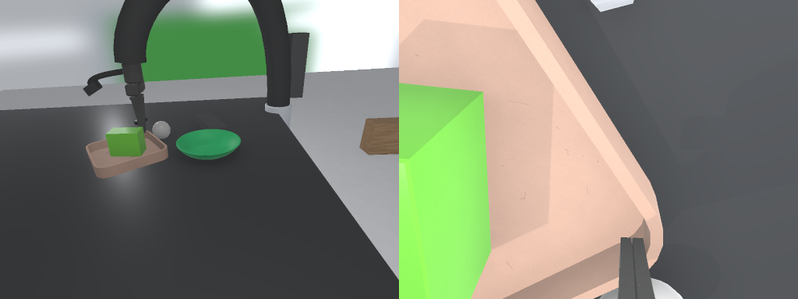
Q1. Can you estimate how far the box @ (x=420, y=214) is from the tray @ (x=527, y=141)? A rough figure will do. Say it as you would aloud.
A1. Sixty-one millimetres

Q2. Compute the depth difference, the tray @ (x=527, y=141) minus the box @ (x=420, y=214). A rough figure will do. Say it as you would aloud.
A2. Fifty-four millimetres

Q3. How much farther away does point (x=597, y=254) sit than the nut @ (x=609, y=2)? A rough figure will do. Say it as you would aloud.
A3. Fifty-three millimetres

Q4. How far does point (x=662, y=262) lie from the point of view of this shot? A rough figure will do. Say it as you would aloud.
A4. One hundred eighty-two millimetres

